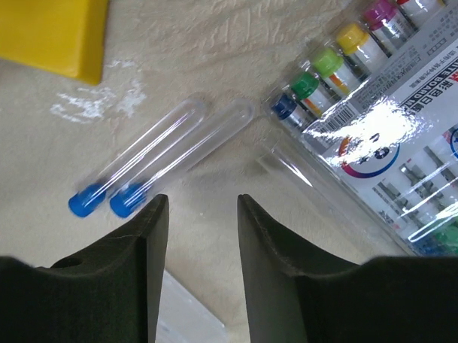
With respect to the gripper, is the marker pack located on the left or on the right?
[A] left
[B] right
B
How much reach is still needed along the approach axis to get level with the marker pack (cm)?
2.0 centimeters.
